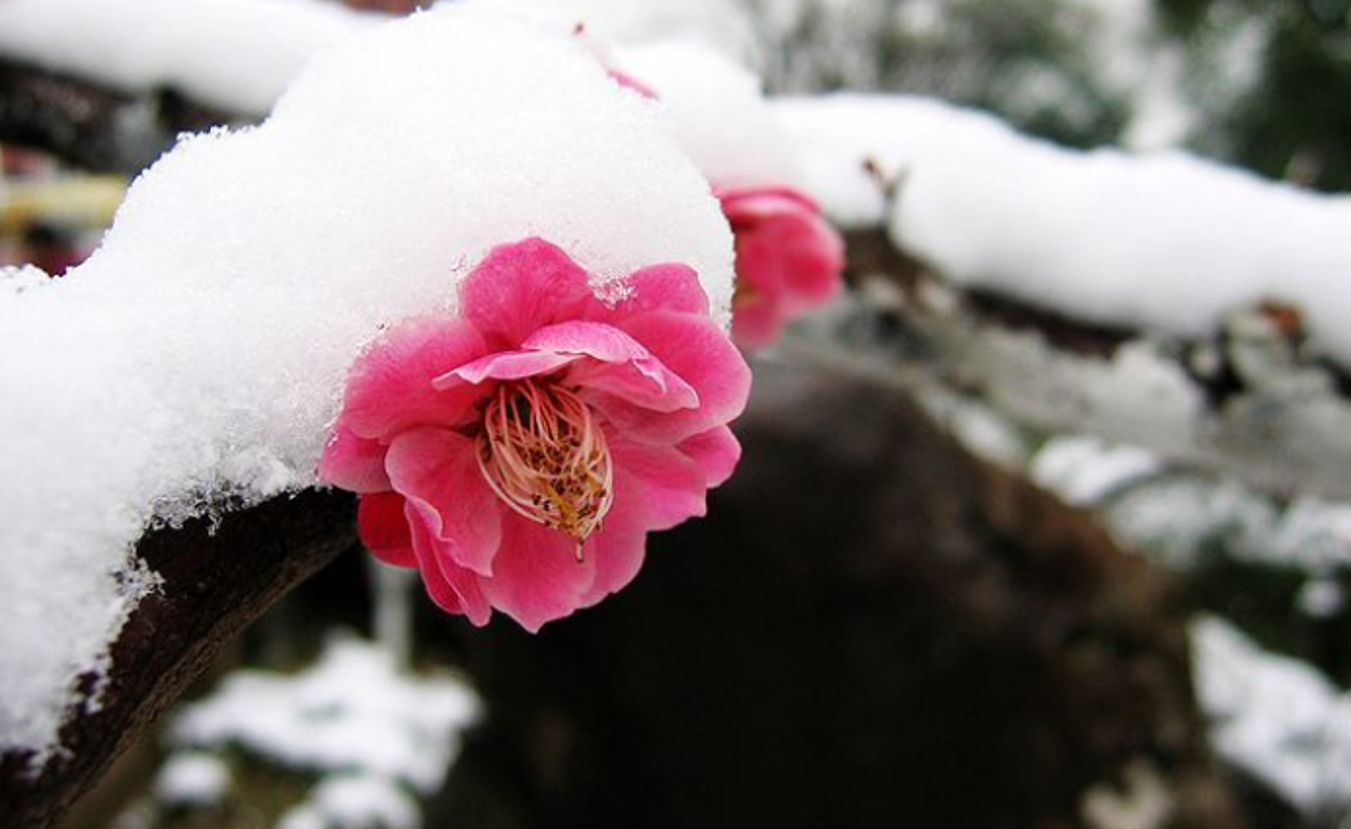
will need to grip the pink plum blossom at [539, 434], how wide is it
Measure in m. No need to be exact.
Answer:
0.03m
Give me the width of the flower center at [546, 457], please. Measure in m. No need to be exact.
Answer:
0.01m
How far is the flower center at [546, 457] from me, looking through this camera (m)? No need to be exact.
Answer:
0.09m
